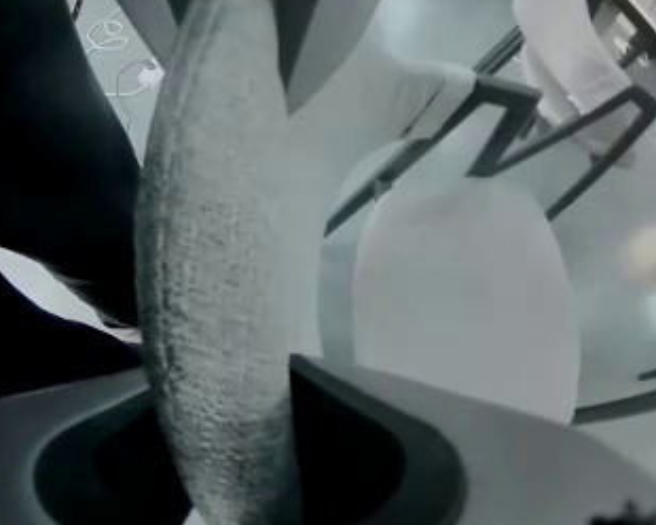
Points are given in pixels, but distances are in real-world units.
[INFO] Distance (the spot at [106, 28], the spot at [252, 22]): 154.8 cm
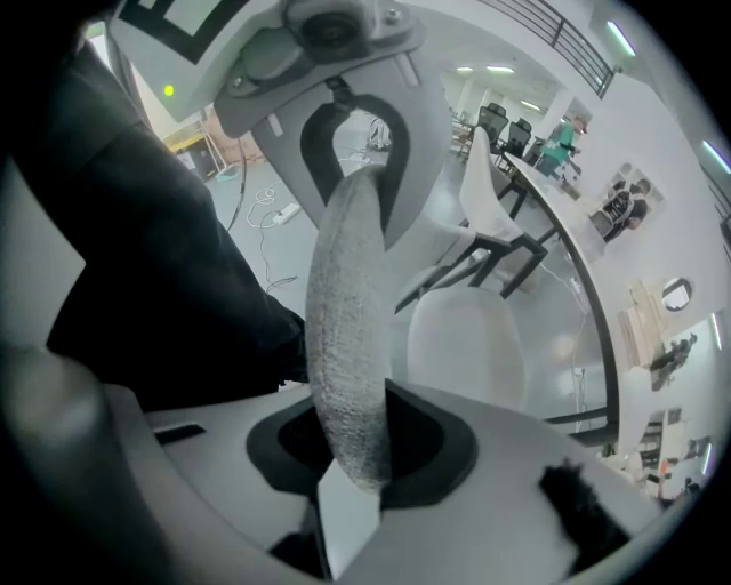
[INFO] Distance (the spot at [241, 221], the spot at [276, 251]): 50.6 cm
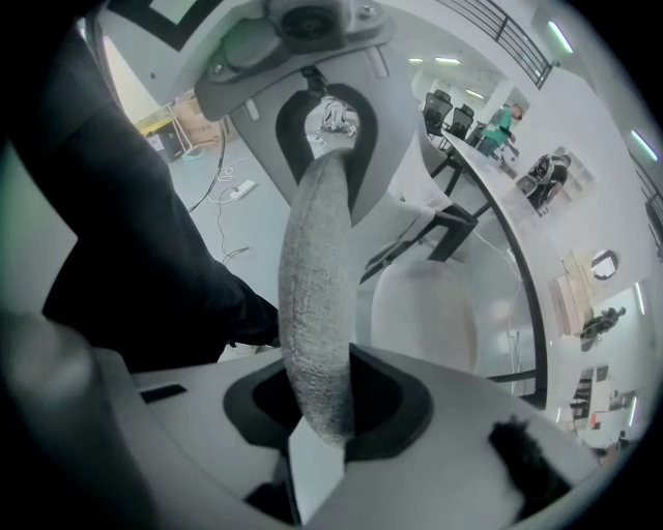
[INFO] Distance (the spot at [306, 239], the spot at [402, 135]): 7.8 cm
